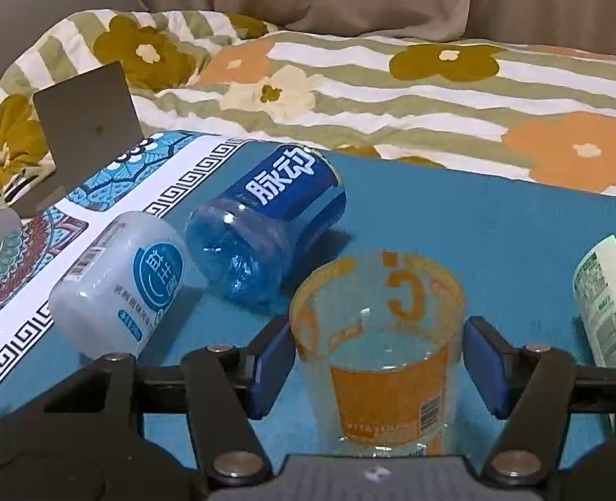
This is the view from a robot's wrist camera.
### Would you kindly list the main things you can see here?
I can see a gripper, a clear cup with an orange label, a blue bottle, a white bottle, part of a pale container, a laptop, a blue cloth and floral bedding.

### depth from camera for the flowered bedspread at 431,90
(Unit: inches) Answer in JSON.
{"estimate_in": 35.7}

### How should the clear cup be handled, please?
Grip its sides gently and keep it upright.

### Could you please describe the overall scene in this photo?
A dark gripper is positioned around a clear cup with an orange label, over a surface covered in blue cloth with a patterned border. Other containers are nearby, some of them lying on their sides. Behind them are a laptop and bedding with stripes and flowers.

